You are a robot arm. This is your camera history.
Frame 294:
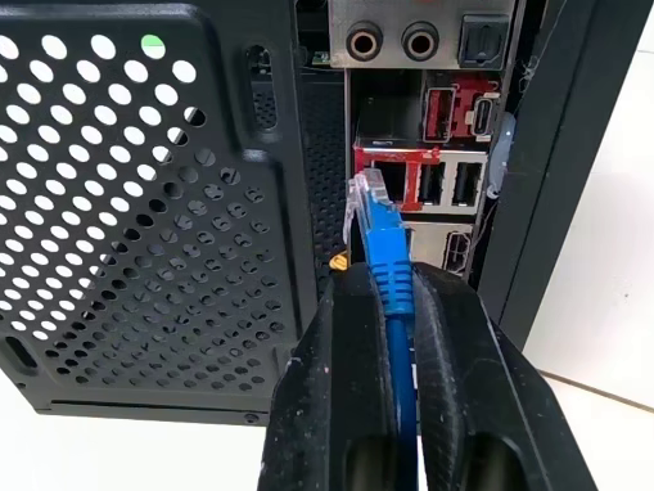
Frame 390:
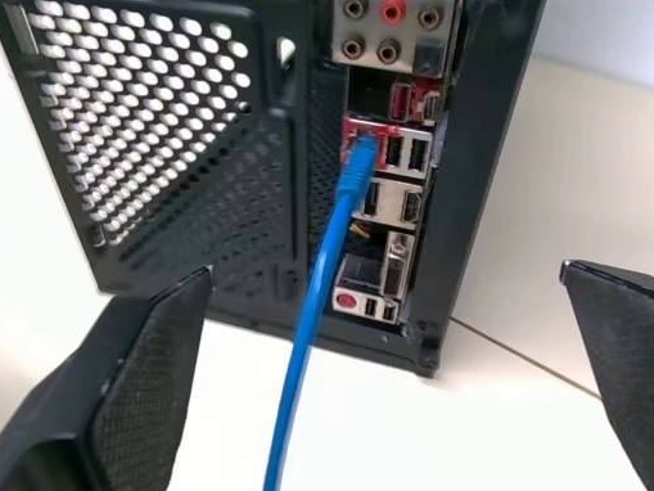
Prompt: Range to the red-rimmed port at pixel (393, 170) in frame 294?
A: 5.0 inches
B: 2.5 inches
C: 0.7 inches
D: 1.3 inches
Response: A

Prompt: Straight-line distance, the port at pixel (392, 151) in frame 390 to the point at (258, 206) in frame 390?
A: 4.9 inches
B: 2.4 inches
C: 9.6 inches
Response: B

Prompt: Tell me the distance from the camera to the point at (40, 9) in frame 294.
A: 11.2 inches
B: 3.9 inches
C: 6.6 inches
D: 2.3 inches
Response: B

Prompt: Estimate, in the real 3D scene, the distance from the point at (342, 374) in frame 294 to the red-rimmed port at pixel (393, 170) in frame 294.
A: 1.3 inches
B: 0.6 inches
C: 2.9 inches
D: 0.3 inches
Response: C

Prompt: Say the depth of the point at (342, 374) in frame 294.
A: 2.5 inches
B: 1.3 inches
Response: A

